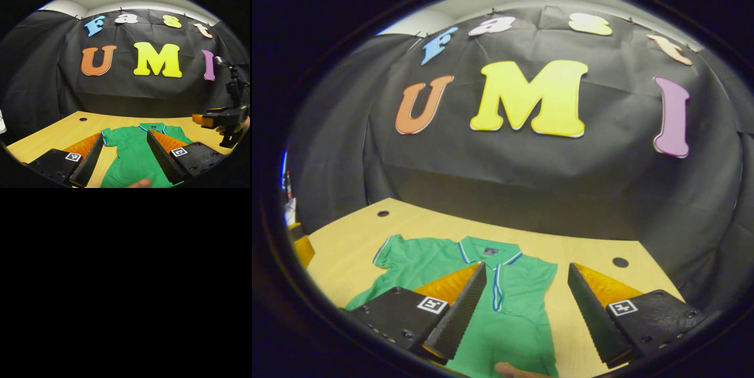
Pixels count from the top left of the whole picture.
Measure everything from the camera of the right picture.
Report the point-to-point distance between pixel x=439, y=266 and the collar near x=489, y=252. Roughly is fine. Don't use digits. six inches
Can you estimate how far pixel x=664, y=147 is from pixel x=567, y=116? Roughly is fine. Don't use digits. twelve inches
Pick the farther one: pixel x=439, y=266 or the collar near x=489, y=252. the collar near x=489, y=252
What distance separates pixel x=434, y=252 from the camera? Roughly is fine. Don't use digits. fifteen inches
Which is more close to camera, pixel x=455, y=219 or pixel x=664, y=147? pixel x=664, y=147
depth of pixel x=579, y=71
Roughly is fine. Don't use digits. fourteen inches
